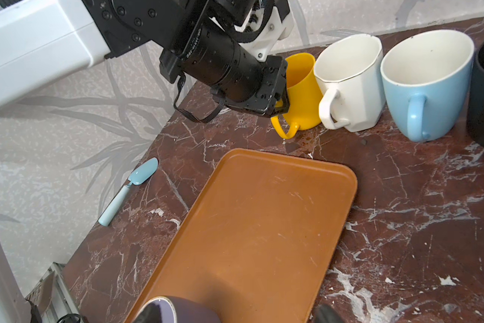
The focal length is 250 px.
The overall length of the light blue cup works out to 0.118 meters.
Of the yellow mug and the handle at (119, 200), the more remote from the camera is the handle.
The light blue cup at (427, 65) and the handle at (119, 200) sit about 0.655 meters from each other.
